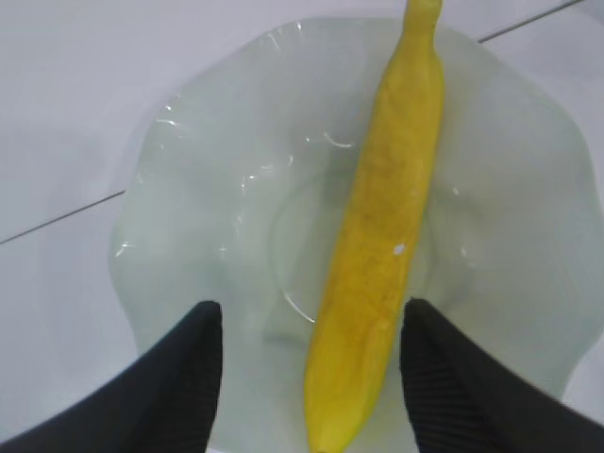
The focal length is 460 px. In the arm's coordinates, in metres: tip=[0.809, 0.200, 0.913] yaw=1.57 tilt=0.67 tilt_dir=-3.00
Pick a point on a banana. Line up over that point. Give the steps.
Banana: pixel (383, 236)
Going straight down, the gripper lands at: (326, 339)
Error right in the image ≈ 0.025 m
Error up in the image ≈ 0.045 m
Image right, in the arm's axes = (cos(yaw), sin(yaw)) = (cos(1.57), sin(1.57)) = (0.001, 1.000)
Image up, in the arm's axes = (-sin(yaw), cos(yaw)) = (-1.000, 0.001)
Move = error right * image right + error up * image up = 0.025 * (0.001, 1.000) + 0.045 * (-1.000, 0.001) = (-0.045, 0.025) m
New position = tip + move = (0.809, 0.200) + (-0.045, 0.025) = (0.764, 0.225) m
Distance to move = sqrt((-0.045)^2 + 0.025^2) = 0.051 m
Already lined up (within 0.02 m)? 0.051 >= 0.02, so no
